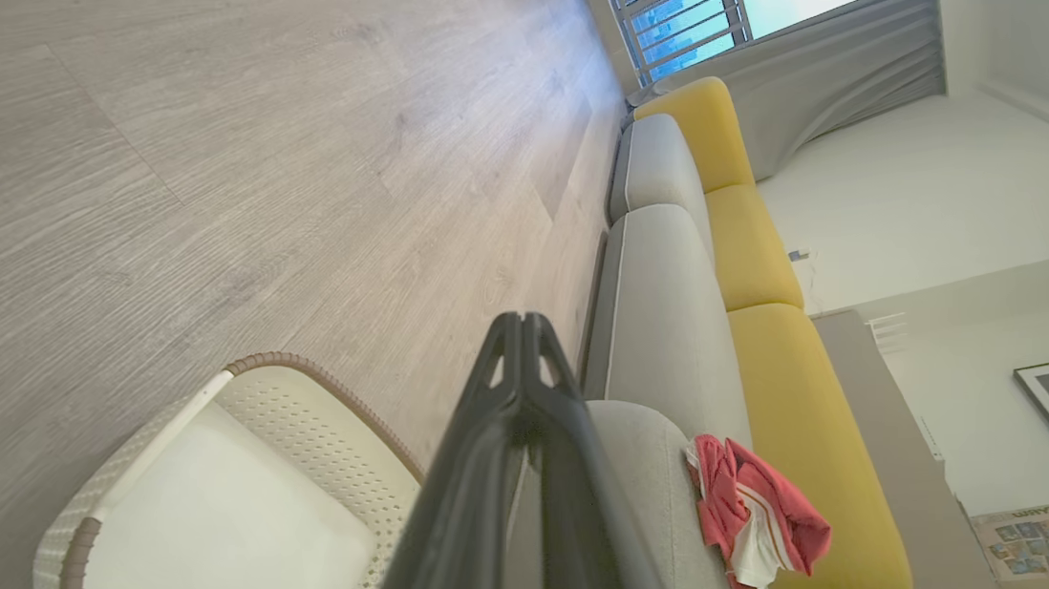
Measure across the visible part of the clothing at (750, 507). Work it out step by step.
Actual size ~ 13.7 cm
Opposite edges: (703, 536), (791, 483)
Size in pixels = sqrt((791 - 703)**2 + (536 - 483)**2) = 103 px
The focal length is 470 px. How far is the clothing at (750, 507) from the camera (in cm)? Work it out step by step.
Depth = focal length * actual size / size in pixels = 470 * 13.7 / 103 = 62.5 cm
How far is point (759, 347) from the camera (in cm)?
178.3
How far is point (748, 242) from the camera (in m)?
2.306
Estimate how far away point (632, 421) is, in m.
0.711
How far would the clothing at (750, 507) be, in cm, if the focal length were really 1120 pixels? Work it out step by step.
Depth = focal length * actual size / size in pixels = 1120 * 13.7 / 103 = 149.0 cm
